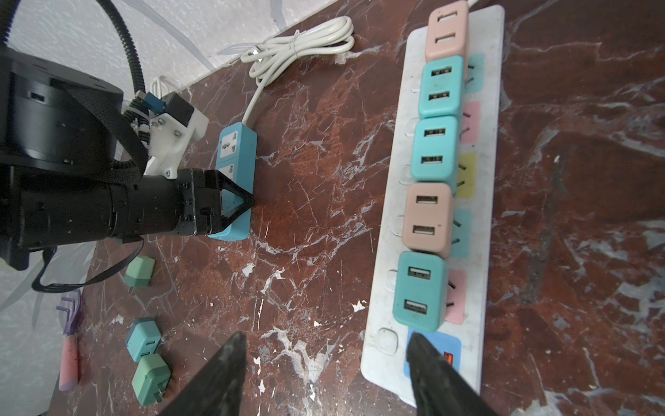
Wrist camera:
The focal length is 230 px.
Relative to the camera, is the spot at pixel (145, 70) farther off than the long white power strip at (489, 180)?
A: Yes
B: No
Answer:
A
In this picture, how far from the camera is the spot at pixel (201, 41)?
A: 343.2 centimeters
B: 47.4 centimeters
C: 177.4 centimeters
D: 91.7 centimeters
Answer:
B
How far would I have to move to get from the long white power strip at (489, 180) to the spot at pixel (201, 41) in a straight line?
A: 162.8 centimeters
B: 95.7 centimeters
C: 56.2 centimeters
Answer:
C
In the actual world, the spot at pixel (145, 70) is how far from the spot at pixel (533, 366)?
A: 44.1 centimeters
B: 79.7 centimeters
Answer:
B
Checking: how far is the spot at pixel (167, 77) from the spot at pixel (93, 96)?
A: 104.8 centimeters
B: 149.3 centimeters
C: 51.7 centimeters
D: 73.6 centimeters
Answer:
C
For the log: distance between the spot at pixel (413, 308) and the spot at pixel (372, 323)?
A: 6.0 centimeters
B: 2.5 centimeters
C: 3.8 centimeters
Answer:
A
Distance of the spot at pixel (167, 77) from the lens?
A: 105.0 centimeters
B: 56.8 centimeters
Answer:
B
